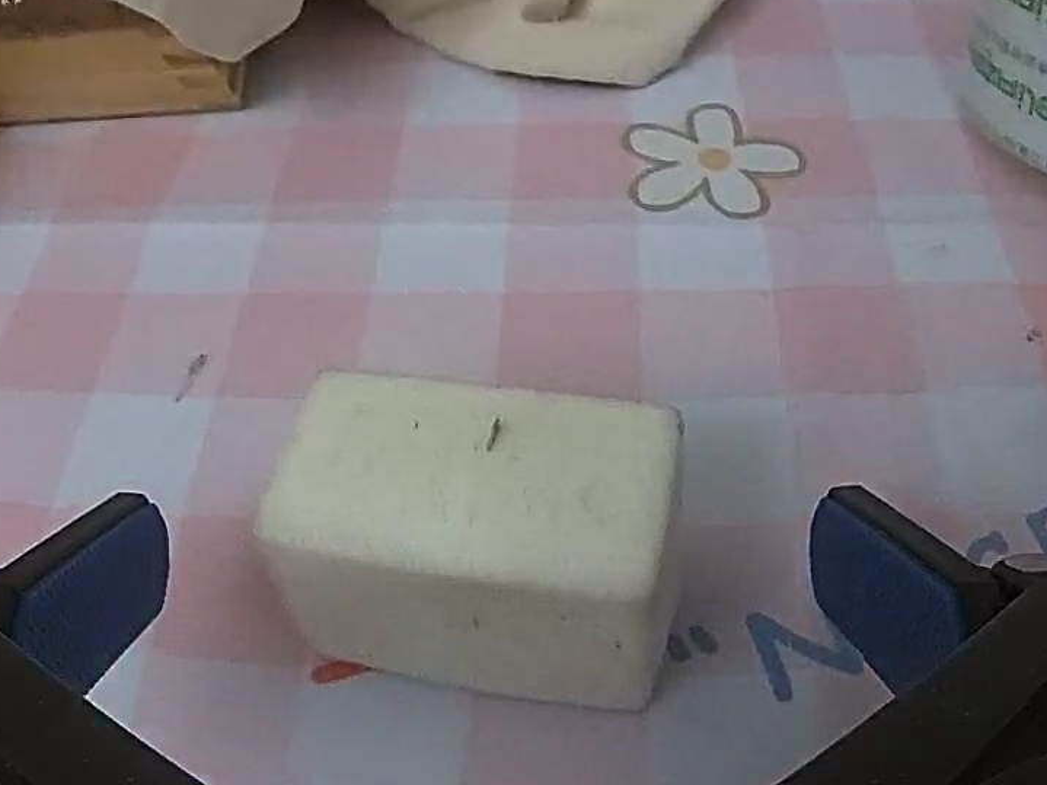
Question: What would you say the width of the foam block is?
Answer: Roughly 5.4 cm

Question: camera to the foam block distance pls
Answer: Roughly 13.0 cm

